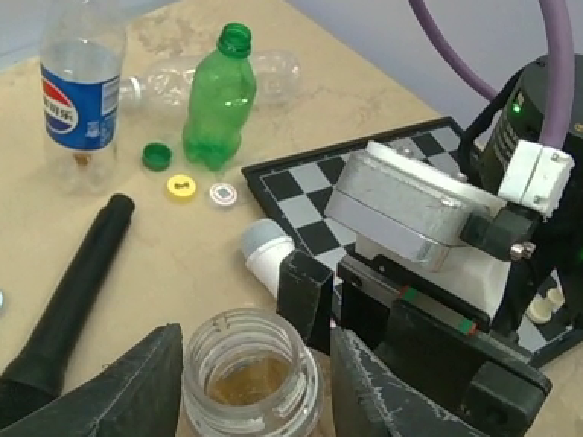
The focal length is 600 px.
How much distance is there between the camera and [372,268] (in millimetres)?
237

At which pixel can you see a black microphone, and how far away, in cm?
[66,311], 45.8 cm

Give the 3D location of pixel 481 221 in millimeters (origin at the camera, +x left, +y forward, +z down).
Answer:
(-56, 174, 1)

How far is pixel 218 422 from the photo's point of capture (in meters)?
0.130

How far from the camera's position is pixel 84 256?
496 millimetres

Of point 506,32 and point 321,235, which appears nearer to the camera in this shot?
point 321,235

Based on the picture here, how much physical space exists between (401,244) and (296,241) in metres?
0.402

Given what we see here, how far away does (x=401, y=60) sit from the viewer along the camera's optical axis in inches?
33.00

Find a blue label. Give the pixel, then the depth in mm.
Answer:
(81, 110), 484 mm

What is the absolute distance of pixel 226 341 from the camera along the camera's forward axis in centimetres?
13.6

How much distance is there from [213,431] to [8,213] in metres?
0.474

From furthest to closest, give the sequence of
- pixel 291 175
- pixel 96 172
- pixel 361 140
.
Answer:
pixel 361 140, pixel 291 175, pixel 96 172

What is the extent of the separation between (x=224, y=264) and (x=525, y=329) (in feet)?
1.011

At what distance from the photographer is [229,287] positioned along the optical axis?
1.811 feet

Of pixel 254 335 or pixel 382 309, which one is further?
pixel 382 309

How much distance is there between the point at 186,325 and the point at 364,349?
413 mm

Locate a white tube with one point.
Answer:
(270,251)

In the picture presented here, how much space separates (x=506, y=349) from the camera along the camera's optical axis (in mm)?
211

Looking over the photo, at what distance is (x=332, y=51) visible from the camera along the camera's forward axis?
83.6cm

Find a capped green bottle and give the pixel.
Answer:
(218, 98)

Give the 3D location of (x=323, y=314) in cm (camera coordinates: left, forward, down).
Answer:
(-1.2, 23.1, 3.8)
